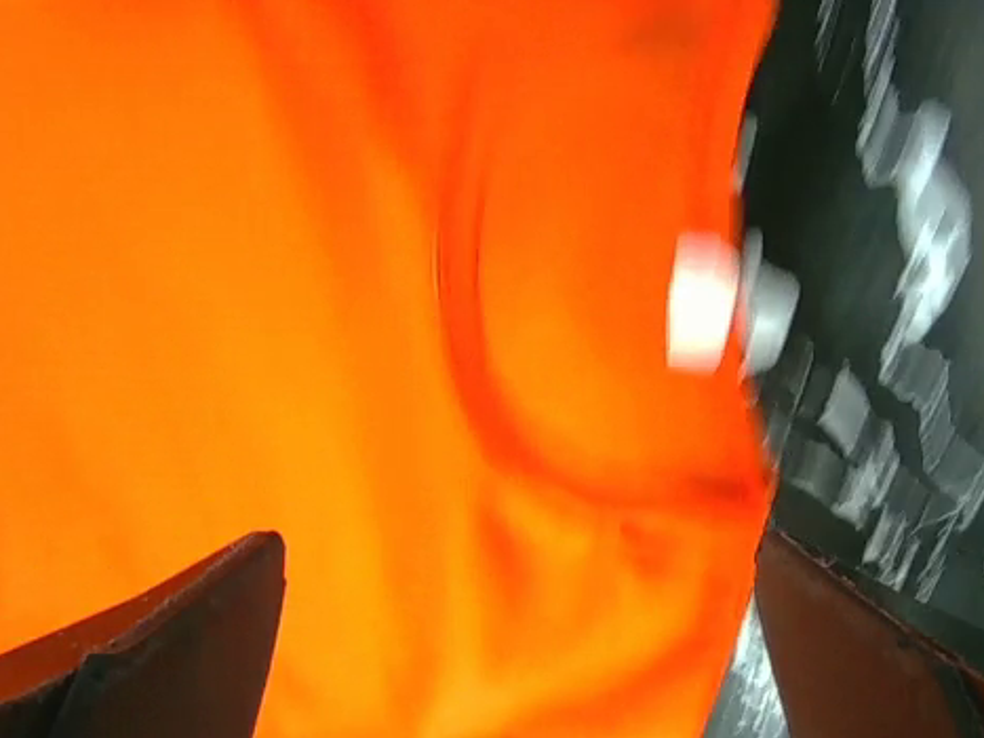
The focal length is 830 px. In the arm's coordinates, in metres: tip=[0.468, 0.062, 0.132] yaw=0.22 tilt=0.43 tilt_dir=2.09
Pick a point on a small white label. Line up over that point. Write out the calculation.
Small white label: pixel (702, 306)
Where the gripper would land: (573, 337)
Gap right in the image ≈ 0.037 m
Gap up in the image ≈ 0.011 m
Image right, in the arm's axes = (cos(yaw), sin(yaw)) = (cos(0.22), sin(0.22)) = (0.976, 0.218)
Image up, in the arm's axes = (-sin(yaw), cos(yaw)) = (-0.218, 0.976)
Move = gap right × image right + gap up × image up = 0.037 × (0.976, 0.218) + 0.011 × (-0.218, 0.976) = (0.034, 0.019) m
Target = tip + move = (0.468, 0.062) + (0.034, 0.019) = (0.502, 0.081) m
Length of the move = √(0.034² + 0.019²) = 0.039 m
Already lined up (within 0.02 m)? 0.039 ≥ 0.02, so no
